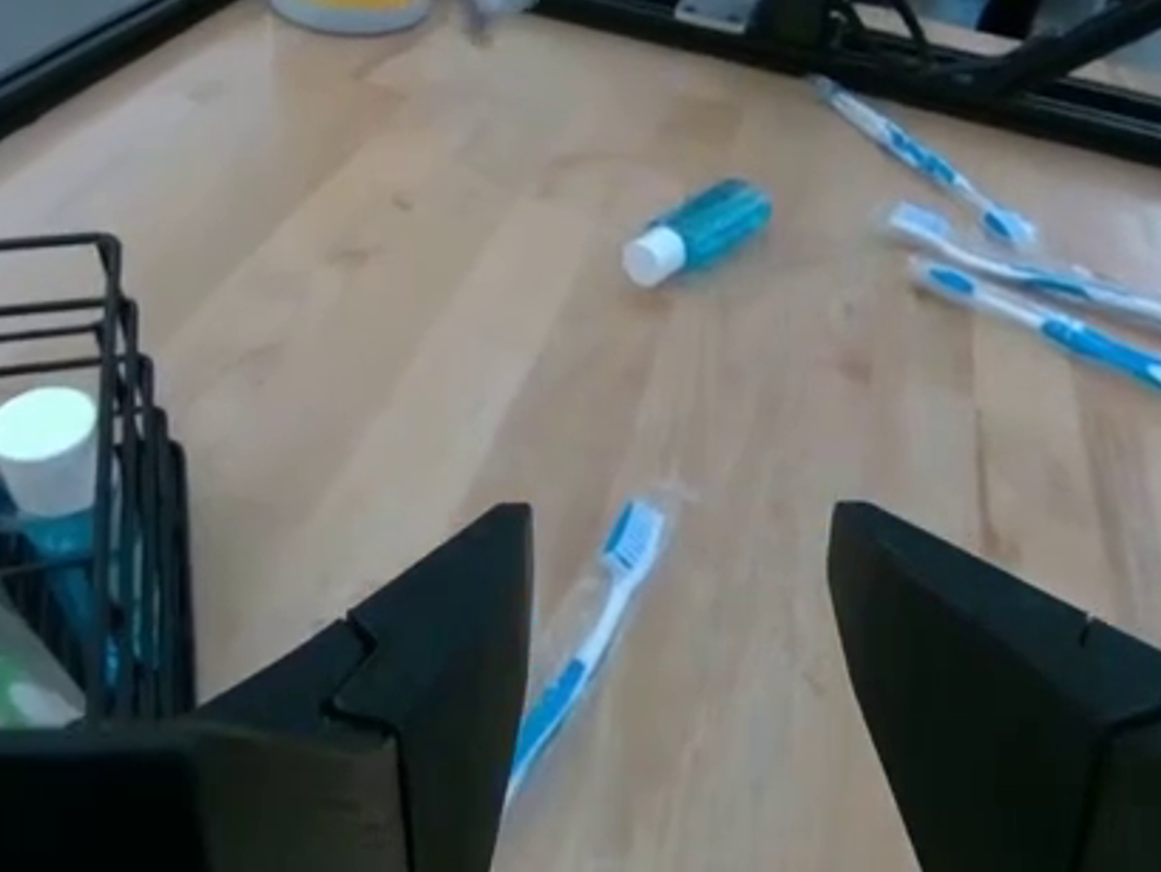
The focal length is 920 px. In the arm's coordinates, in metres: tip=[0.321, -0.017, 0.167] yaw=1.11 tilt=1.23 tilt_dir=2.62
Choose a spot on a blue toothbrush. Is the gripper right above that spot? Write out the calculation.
Blue toothbrush: pixel (574, 671)
Where the gripper would land: below the picture
Offset right in the picture ≈ 0.010 m
Offset up in the picture ≈ 0.085 m
Picture right, in the arm's axes = (cos(yaw), sin(yaw)) = (cos(1.11), sin(1.11)) = (0.445, 0.896)
Picture up, in the arm's axes = (-sin(yaw), cos(yaw)) = (-0.896, 0.445)
Move = offset right * picture right + offset up * picture up = 0.010 * (0.445, 0.896) + 0.085 * (-0.896, 0.445) = (-0.072, 0.047) m
New position = tip + move = (0.321, -0.017) + (-0.072, 0.047) = (0.249, 0.030) m
Distance to move = sqrt((-0.072)^2 + 0.047^2) = 0.086 m
Lined up (within 0.02 m)? 0.086 >= 0.02, so no
